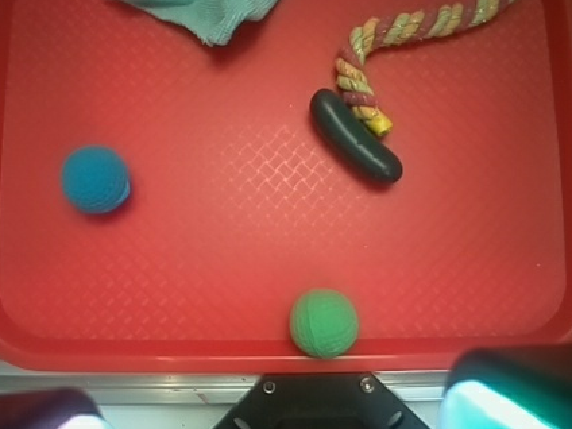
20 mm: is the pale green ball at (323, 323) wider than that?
yes

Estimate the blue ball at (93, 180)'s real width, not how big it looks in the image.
38 mm

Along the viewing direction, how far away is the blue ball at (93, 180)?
250 mm

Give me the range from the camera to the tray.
280 mm

